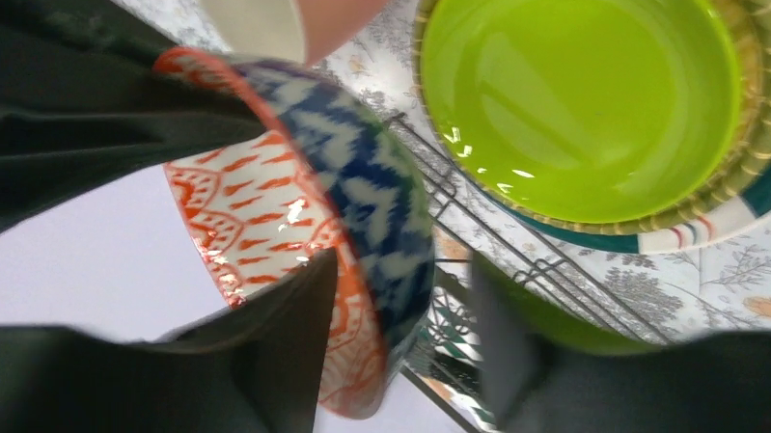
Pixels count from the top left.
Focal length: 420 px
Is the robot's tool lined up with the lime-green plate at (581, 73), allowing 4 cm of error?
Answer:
no
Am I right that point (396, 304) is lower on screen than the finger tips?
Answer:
yes
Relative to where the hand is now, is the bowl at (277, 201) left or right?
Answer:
left
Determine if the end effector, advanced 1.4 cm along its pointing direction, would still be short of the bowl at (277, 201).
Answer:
yes
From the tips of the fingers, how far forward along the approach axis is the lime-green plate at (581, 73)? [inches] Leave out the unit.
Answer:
3.7
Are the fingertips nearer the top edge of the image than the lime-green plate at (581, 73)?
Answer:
no
